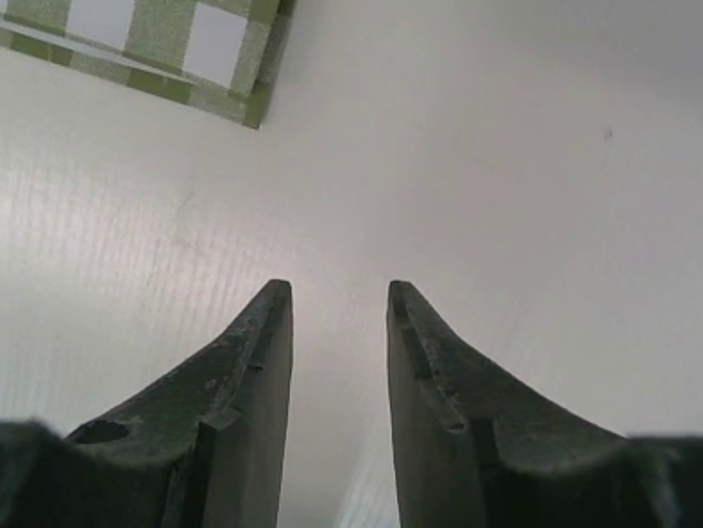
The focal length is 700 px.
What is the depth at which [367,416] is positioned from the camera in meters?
0.295

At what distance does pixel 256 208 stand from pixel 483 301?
95 millimetres

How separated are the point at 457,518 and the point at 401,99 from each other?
202 mm

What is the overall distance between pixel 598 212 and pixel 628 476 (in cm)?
23.5

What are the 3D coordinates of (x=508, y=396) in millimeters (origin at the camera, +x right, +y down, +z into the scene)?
(19, 16, 88)

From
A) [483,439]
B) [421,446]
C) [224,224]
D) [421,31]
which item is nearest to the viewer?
[483,439]

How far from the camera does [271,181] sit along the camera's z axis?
266 millimetres

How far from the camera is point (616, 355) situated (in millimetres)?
275

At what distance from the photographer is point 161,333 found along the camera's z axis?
0.293 metres

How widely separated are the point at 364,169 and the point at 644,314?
0.120m

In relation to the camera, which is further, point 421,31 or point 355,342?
point 355,342

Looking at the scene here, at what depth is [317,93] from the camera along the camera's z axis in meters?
0.253

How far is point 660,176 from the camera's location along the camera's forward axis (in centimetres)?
25.0

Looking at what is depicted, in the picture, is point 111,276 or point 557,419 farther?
point 111,276

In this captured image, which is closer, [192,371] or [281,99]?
[192,371]

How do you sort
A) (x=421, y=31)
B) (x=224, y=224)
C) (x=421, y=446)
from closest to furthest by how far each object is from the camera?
(x=421, y=446) → (x=421, y=31) → (x=224, y=224)

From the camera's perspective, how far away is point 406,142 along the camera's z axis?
0.256 metres

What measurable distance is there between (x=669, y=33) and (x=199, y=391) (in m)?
0.216

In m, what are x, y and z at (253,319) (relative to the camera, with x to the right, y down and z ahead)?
(-0.017, 0.009, 0.118)

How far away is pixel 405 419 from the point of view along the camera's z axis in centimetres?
11.3

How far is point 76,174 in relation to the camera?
274 mm

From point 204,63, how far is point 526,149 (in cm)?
12.1

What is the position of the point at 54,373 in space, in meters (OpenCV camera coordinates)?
(-0.129, 0.047, 0.305)
